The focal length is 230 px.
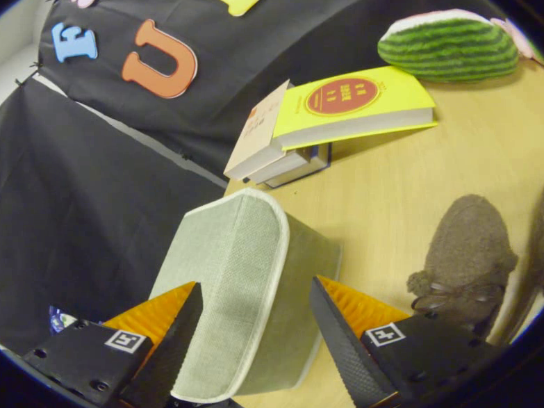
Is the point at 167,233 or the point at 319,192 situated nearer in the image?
the point at 319,192

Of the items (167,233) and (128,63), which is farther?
(167,233)

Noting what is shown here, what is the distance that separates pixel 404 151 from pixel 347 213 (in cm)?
14.5

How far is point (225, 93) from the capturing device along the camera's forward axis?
64.4 centimetres

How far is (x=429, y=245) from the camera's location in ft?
0.703

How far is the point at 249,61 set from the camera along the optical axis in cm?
52.3

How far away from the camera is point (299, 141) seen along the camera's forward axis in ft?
1.213

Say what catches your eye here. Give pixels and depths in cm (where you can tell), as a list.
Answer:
- wooden table (391,172): 31.0 cm
- watermelon toy (447,47)
- storage box (245,283): 18.7 cm

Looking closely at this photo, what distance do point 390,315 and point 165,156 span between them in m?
1.055

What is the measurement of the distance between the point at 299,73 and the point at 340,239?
513mm

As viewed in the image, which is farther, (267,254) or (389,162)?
(389,162)

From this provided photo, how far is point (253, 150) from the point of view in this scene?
1.384 ft

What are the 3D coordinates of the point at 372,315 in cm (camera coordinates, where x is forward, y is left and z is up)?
(9.3, -5.1, -6.3)

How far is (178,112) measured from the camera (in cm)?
75.3

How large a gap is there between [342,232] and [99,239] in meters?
1.004

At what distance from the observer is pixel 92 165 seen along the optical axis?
2.543ft

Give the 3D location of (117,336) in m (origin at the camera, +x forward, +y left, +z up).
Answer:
(0.059, 0.059, -0.061)

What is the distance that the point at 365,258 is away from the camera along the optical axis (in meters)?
0.280
